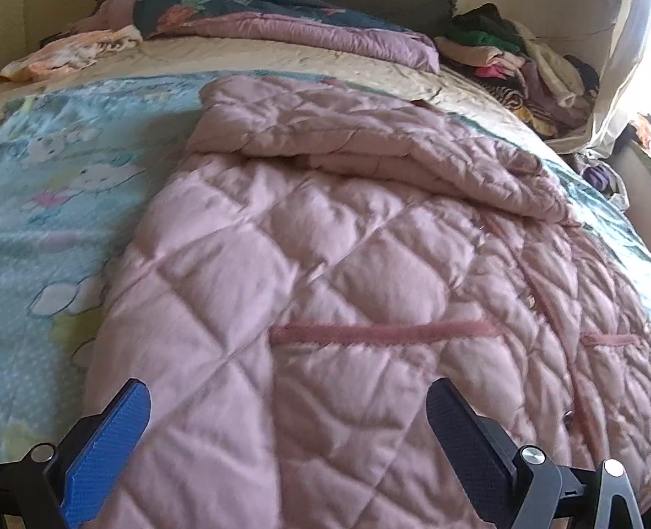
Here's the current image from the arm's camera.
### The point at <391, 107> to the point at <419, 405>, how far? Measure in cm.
They're about 33.1 cm apart.

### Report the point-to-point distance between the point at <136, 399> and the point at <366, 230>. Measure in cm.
Approximately 18.4 cm.

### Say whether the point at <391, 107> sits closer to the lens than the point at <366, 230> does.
Nope.

